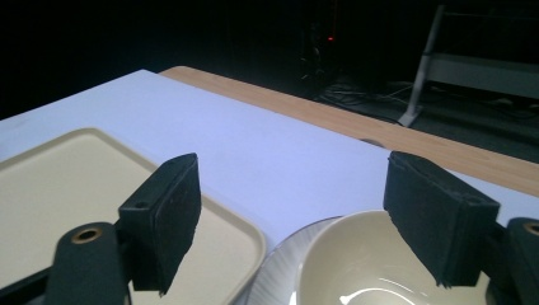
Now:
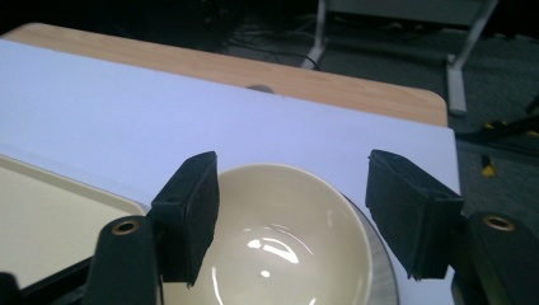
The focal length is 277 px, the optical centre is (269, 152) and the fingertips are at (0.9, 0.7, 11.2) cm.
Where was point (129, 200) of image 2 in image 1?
[250, 222]
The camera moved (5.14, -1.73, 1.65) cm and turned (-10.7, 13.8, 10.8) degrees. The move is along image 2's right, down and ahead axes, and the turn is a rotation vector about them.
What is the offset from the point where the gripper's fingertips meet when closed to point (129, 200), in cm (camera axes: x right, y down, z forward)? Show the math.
In image 1: (250, 222)
Lens distortion: small
With the camera's turn undone = (250, 222) rotated by (10.7, -13.8, -10.8) degrees = (191, 179)
Shift in x = 191 − 129 = 62 px
Pixels from centre = 191 − 269 = -78 px
Depth = (focal length × move right − pixels from centre × move ahead) / shift = (277 × 5.14 − (-78) × 1.65) / 62 = (1423.78 − (-128.7)) / 62 = 1552.48 / 62 = 25.0 cm
Right of the camera = (x − centre x) × depth / focal length = (129 − 269) × 25.0 / 277 = -12.6 cm
Down from the camera = (y − centre y) × depth / focal length = (200 − 152) × 25.0 / 277 = 4.3 cm
From the fingertips = (right, down, depth) − fingertips = (-12.6, 4.3, 25.0) − (0.9, 0.7, 11.2) = (-13.5, 3.6, 13.8) cm
Is that point where the fingertips would close? no
